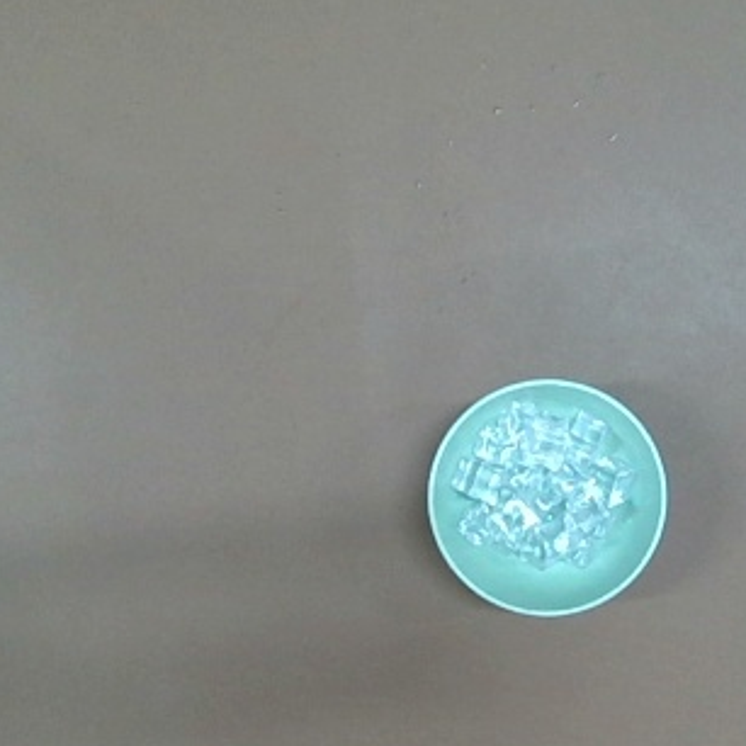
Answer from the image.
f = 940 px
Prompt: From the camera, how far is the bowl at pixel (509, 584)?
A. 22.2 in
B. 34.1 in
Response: A

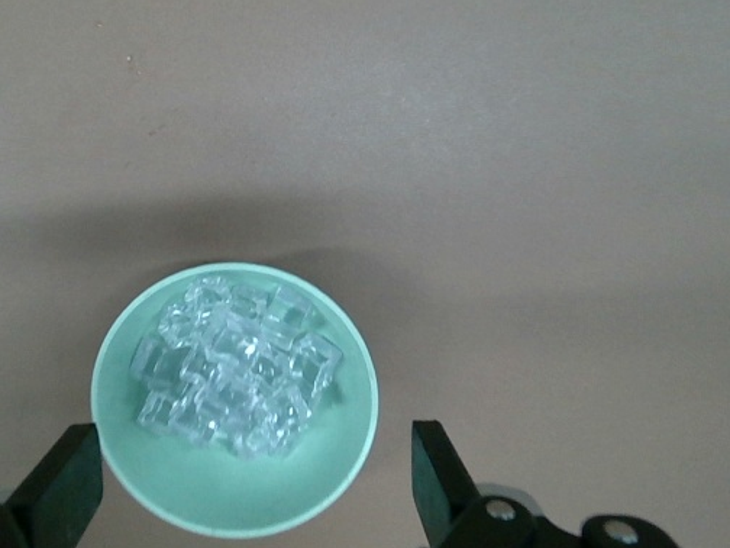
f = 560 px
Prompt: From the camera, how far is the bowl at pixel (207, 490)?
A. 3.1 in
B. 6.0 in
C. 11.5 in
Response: C

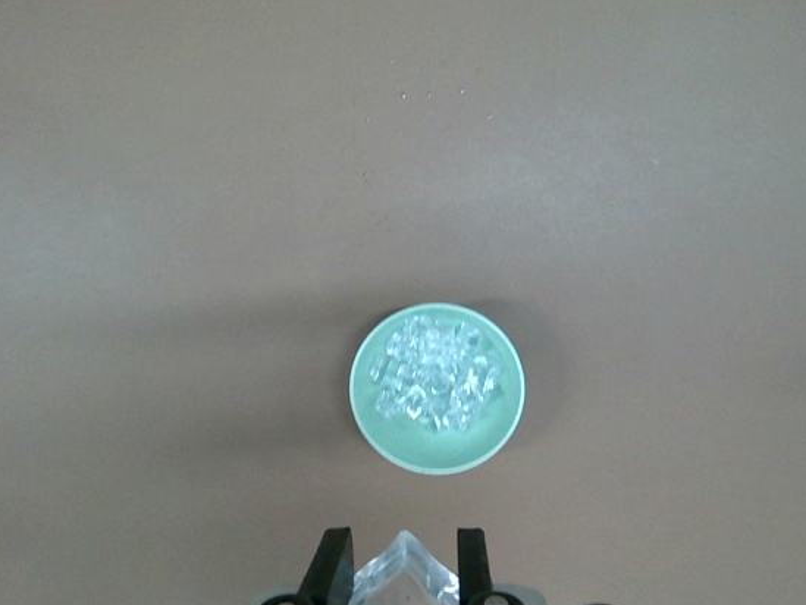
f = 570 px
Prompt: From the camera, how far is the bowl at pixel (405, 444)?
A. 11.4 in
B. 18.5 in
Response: B

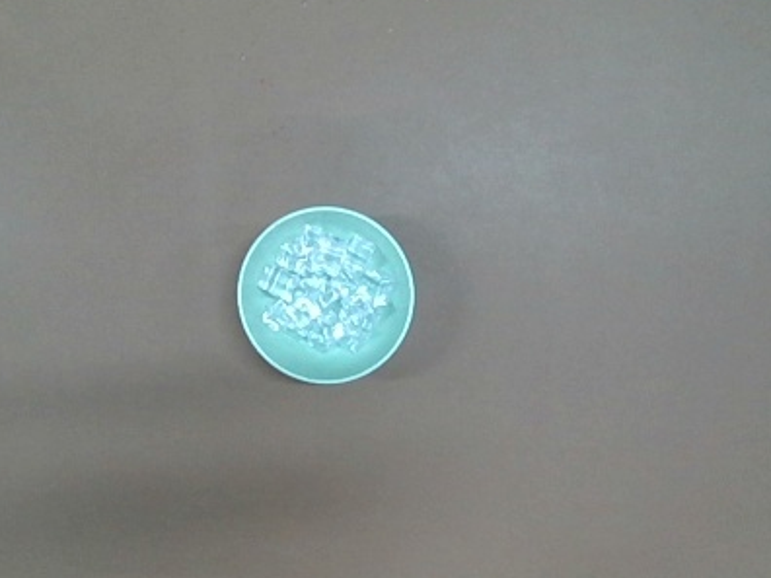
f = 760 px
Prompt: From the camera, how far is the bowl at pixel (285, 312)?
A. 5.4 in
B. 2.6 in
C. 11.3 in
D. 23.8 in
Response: D

